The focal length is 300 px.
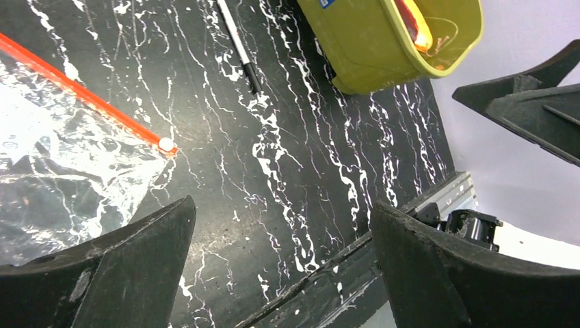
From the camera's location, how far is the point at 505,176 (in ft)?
2.303

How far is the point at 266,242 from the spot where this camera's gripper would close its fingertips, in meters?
0.282

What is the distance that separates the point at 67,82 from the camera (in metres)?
0.302

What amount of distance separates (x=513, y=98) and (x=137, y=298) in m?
0.266

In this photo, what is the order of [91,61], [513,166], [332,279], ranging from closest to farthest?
[91,61] < [332,279] < [513,166]

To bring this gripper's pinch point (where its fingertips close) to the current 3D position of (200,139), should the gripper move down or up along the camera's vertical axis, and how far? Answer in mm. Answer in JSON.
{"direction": "up", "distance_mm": 54}

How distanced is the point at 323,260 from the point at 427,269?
403 mm

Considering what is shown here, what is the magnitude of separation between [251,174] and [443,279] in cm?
34.8

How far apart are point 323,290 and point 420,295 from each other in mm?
406

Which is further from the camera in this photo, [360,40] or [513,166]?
[513,166]

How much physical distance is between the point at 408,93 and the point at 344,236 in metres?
0.369

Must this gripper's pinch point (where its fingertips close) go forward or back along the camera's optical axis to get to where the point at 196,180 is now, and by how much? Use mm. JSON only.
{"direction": "forward", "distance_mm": 220}

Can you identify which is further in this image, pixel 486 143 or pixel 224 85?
pixel 486 143

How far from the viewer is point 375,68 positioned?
437 millimetres

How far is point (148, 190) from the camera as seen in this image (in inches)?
13.24

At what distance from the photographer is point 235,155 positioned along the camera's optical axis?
404 mm

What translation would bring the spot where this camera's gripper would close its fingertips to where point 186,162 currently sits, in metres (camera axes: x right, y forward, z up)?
(-0.119, 0.215, 0.024)

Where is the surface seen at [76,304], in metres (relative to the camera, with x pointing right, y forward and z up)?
(-0.048, 0.067, -0.032)

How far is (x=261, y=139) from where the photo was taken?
430mm

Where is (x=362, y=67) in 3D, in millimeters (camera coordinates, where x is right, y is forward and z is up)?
(119, 451, 152)

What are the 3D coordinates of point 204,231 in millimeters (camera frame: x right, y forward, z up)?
(-100, 368, -80)

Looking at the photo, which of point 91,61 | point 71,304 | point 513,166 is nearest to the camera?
point 71,304

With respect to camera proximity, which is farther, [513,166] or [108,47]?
[513,166]

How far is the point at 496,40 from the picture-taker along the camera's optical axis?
2.067 feet

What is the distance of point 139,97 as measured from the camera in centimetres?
34.2

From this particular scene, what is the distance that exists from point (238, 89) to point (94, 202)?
0.744 feet

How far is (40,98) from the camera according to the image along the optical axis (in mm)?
289
